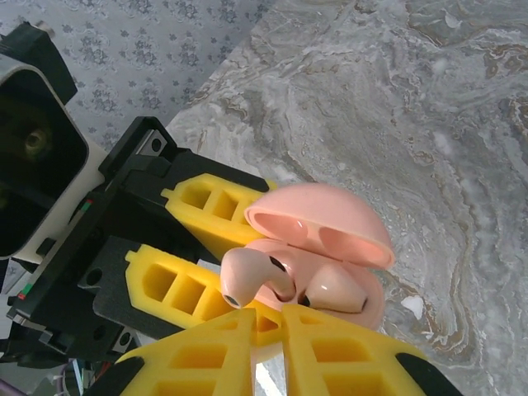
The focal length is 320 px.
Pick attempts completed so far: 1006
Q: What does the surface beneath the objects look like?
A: Grey marble-patterned surface
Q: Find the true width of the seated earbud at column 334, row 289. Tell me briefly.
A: Best guess: 1.6 cm.
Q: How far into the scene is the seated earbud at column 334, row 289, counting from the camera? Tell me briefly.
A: I'd say 9.0 cm.
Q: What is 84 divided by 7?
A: 12
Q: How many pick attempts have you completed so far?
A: I have completed 1006 pick attempts so far.
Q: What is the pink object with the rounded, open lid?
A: It is a charging case for wireless earbuds.
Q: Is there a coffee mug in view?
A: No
